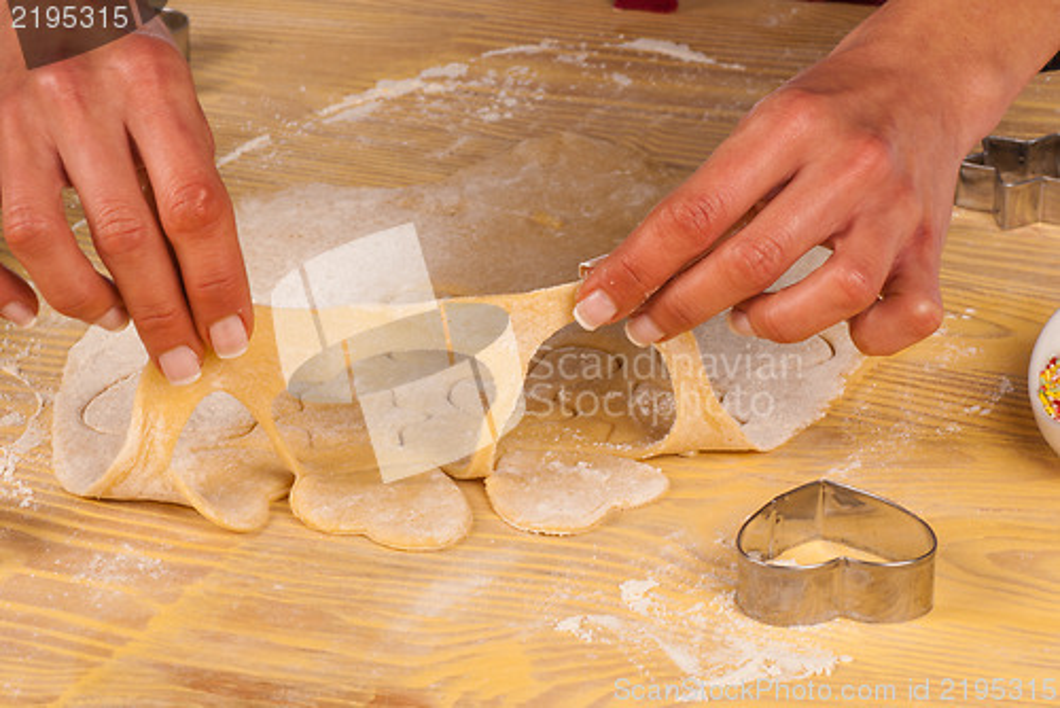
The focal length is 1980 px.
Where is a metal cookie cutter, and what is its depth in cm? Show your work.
Location: (834, 575)
Opposite edges: (740, 558), (933, 560)
Apparent span = sqrt((933 - 740)^2 + (560 - 558)^2) = 193 px
Physical span ≈ 6.2 cm
Distance from the camera = focal length * physical span / apparent span = 1980 * 6.2 / 193 = 63.6 cm
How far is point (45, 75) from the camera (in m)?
0.651
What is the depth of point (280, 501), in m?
0.707
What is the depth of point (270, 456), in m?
0.727
